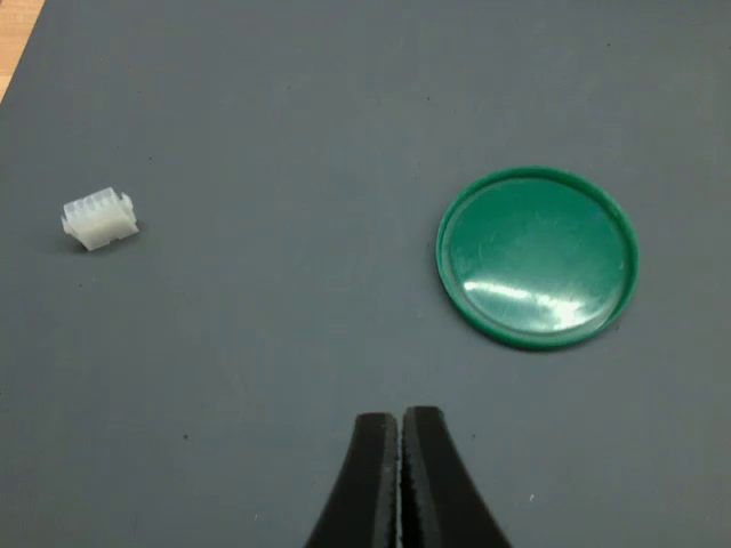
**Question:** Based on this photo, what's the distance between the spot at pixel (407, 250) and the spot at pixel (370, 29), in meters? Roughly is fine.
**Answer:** 0.14 m

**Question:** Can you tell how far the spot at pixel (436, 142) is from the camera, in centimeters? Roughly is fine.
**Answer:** 34 cm

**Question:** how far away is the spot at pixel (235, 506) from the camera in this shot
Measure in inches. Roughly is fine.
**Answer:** 11 in

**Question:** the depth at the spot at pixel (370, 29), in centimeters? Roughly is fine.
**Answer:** 38 cm

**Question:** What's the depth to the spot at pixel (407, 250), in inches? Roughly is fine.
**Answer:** 12 in

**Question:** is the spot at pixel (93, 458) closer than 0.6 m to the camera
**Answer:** Yes

